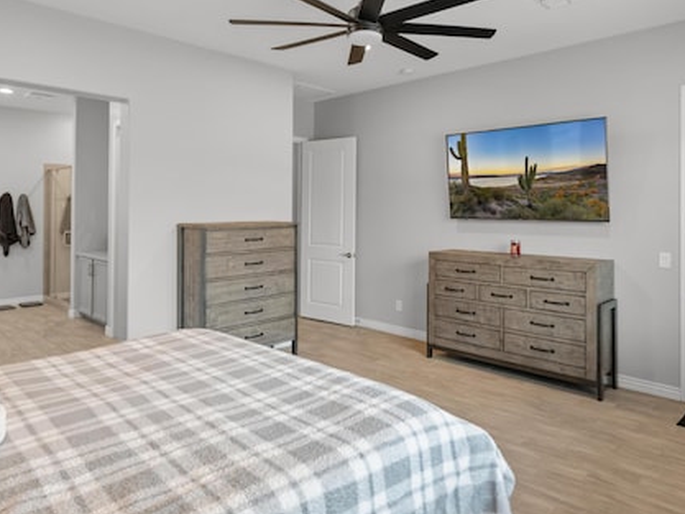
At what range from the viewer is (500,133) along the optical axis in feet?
15.4

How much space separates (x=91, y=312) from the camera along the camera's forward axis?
581cm

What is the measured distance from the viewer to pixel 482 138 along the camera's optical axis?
15.8ft

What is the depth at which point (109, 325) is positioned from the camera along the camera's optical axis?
208 inches

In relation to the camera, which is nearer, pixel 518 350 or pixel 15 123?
pixel 518 350

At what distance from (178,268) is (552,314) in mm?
3066

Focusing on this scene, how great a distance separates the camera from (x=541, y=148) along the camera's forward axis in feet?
14.6

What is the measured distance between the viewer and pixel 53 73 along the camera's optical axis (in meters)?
3.49

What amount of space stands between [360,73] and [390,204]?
146 centimetres

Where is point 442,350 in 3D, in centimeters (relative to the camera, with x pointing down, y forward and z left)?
(91, 501, -97)

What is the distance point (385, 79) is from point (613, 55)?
2.19 metres

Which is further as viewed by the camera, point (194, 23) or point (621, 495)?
point (194, 23)

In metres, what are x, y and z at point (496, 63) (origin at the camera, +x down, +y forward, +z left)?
(-1.84, 4.78, -1.46)

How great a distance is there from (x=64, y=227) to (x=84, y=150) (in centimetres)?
156

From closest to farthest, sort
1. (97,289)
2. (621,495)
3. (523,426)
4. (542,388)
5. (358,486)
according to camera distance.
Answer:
(358,486) → (621,495) → (523,426) → (542,388) → (97,289)

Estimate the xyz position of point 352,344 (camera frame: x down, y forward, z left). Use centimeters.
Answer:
(90, 535, -10)

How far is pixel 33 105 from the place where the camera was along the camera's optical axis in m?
6.65

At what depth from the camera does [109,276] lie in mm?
5265

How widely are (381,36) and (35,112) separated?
20.7ft

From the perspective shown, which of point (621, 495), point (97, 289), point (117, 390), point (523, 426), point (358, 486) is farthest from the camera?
point (97, 289)

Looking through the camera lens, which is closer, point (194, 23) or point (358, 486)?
point (358, 486)

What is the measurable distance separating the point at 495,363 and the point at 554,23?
2.84 m

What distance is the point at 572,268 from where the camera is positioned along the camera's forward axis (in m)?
3.94
